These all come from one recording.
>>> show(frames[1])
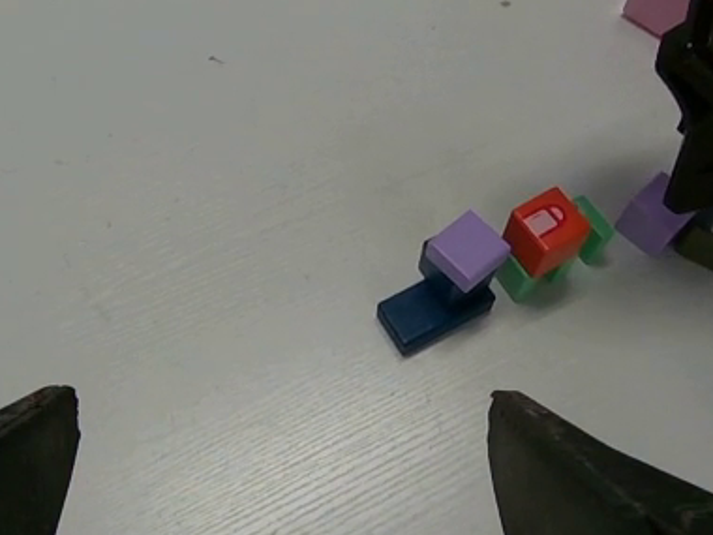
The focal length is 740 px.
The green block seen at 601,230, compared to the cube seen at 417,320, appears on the right side in the image.
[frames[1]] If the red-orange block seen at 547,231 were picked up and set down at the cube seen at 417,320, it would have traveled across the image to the left.
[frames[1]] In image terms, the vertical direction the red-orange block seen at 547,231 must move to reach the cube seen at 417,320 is down.
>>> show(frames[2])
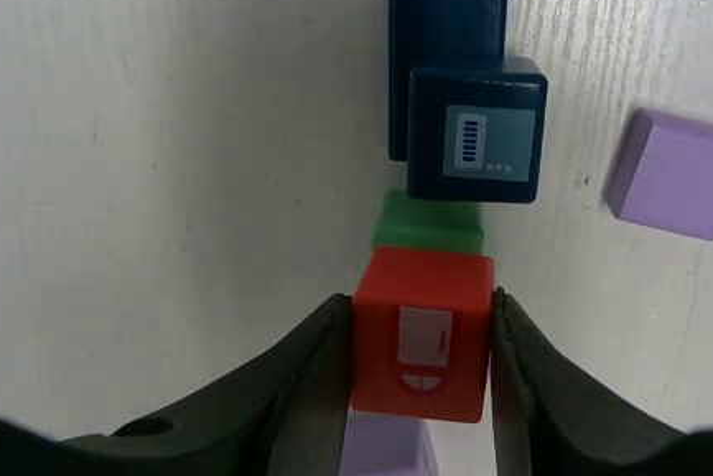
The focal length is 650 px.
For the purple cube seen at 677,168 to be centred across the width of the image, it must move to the left.
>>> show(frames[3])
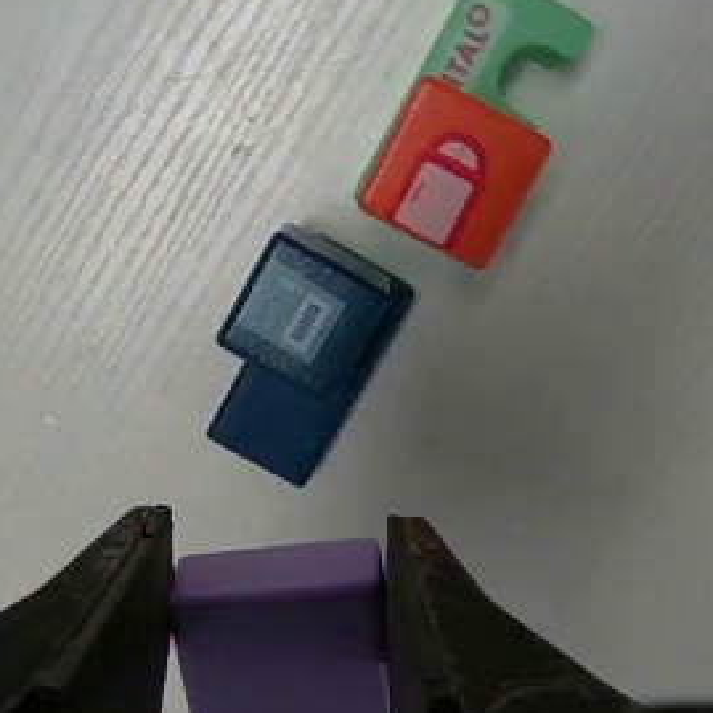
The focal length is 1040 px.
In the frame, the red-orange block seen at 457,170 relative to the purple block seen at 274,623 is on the right.
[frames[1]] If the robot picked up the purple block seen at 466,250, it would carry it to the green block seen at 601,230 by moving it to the right in the frame.
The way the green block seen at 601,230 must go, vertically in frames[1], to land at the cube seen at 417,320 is down.
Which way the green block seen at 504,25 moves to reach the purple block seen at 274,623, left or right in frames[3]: left.
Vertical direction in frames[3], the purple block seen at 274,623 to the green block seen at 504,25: up.
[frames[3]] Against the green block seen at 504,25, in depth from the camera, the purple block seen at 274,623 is closer.
